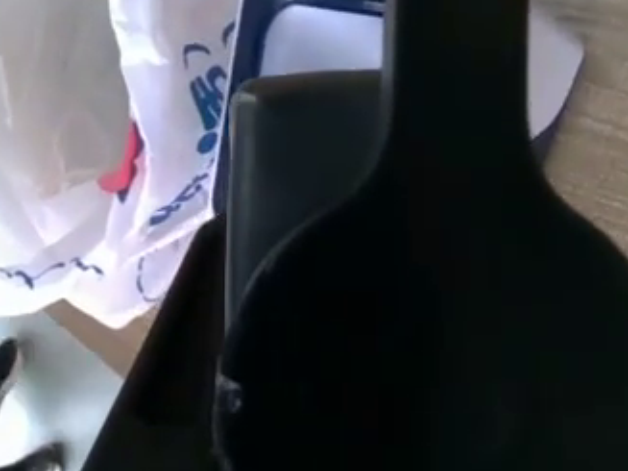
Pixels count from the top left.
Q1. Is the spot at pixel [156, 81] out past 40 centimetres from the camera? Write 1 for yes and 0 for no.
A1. 0

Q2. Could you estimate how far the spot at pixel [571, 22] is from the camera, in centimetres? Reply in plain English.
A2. Along the camera's viewing axis, the spot at pixel [571, 22] is 21.2 centimetres out.

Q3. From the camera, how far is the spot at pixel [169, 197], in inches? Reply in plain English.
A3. From the lens, the spot at pixel [169, 197] is about 8.4 inches away.

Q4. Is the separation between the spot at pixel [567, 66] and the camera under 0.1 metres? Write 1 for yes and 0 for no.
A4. 0

